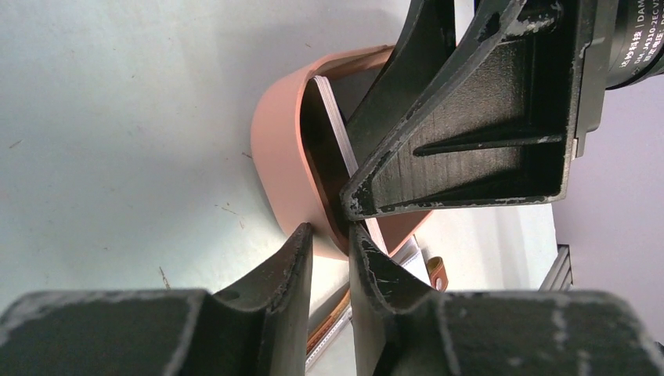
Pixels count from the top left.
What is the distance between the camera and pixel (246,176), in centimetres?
Approximately 16.3 centimetres.
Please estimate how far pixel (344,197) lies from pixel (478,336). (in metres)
Just about 0.099 metres.
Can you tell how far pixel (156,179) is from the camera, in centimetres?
It's roughly 13.5 centimetres from the lens.
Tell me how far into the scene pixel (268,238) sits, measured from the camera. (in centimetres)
Looks like 17.0 centimetres.
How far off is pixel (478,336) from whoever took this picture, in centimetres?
3.1 centimetres, roughly.
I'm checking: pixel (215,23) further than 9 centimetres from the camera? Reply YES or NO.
YES
